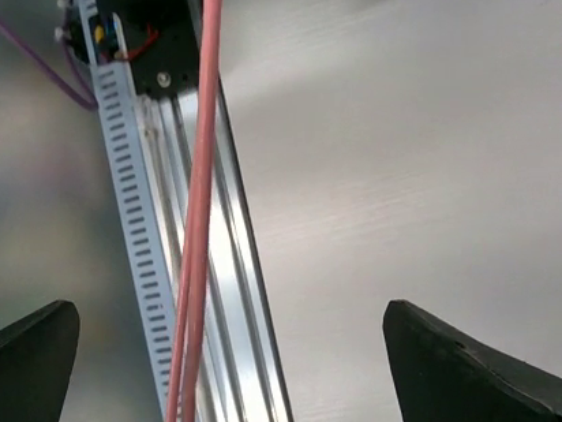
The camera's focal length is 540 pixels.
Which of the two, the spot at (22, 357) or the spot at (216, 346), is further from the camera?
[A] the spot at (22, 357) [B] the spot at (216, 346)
B
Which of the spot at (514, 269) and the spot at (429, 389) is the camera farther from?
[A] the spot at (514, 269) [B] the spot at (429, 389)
A
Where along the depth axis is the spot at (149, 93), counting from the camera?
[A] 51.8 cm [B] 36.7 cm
A
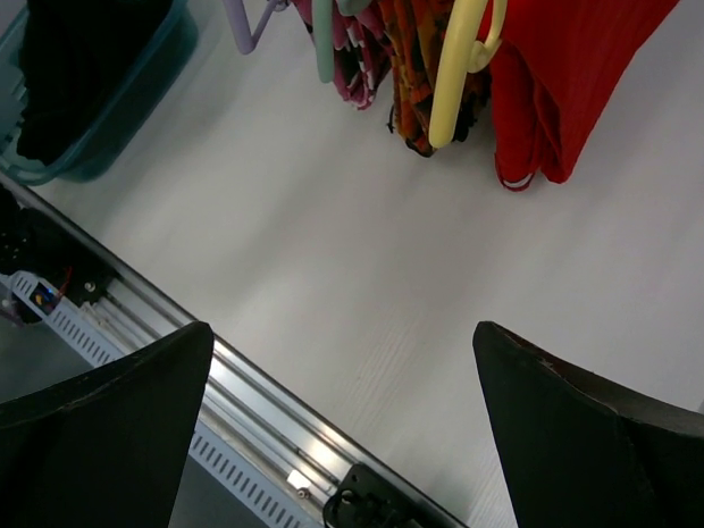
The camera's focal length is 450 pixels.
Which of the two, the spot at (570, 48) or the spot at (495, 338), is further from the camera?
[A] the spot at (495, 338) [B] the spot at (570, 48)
B
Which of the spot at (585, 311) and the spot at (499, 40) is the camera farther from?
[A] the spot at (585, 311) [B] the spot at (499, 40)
A
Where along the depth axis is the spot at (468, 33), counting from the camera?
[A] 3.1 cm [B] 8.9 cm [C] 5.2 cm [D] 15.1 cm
D
